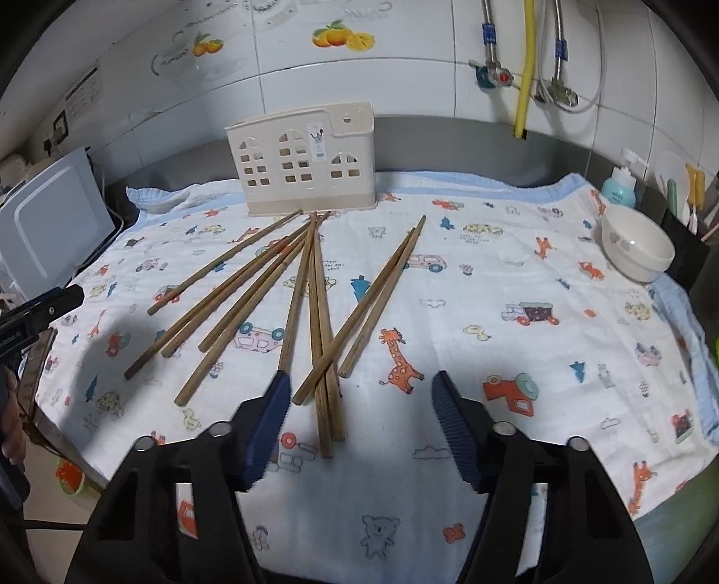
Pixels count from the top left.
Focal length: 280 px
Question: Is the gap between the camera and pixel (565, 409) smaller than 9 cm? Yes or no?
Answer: No.

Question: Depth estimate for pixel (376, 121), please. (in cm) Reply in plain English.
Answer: The distance between the lens and pixel (376, 121) is 37.6 cm.

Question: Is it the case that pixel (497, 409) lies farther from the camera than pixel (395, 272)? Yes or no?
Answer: No.

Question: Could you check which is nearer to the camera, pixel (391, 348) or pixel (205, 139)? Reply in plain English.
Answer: Out of pixel (391, 348) and pixel (205, 139), closest to the camera is pixel (391, 348).

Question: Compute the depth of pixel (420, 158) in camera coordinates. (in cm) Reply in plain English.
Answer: Looking through the camera, pixel (420, 158) is about 41.7 cm away.

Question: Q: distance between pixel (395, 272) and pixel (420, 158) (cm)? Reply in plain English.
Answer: From pixel (395, 272) to pixel (420, 158) it is 28.5 cm.

